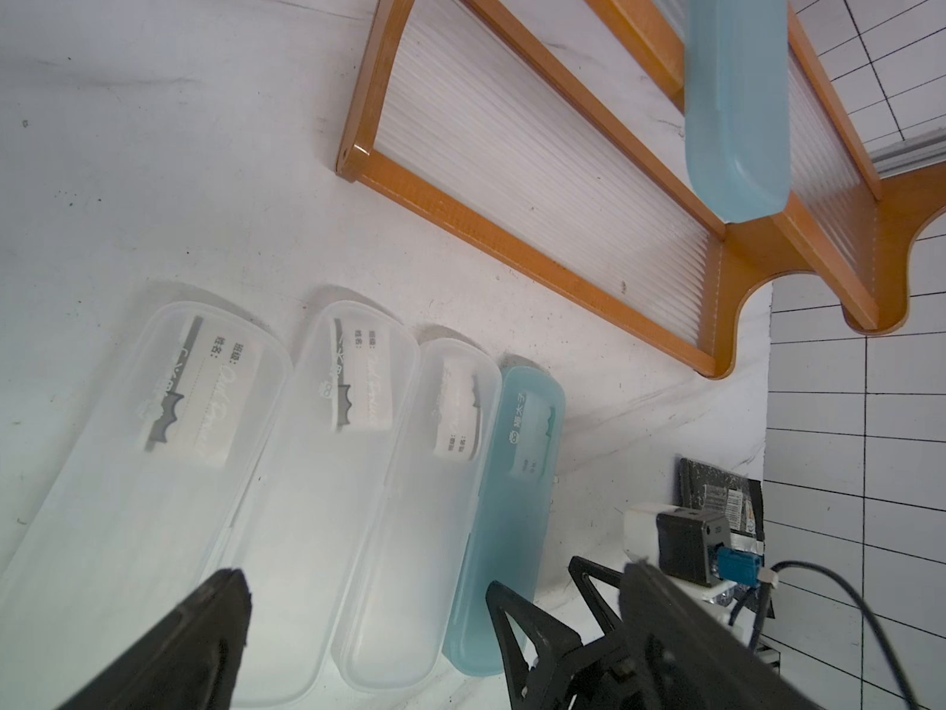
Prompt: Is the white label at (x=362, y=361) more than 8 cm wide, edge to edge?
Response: no

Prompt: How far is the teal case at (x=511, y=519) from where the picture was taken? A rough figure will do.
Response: 32 cm

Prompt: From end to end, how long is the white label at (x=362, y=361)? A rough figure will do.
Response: 7 cm

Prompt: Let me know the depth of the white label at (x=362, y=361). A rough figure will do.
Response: 27 cm

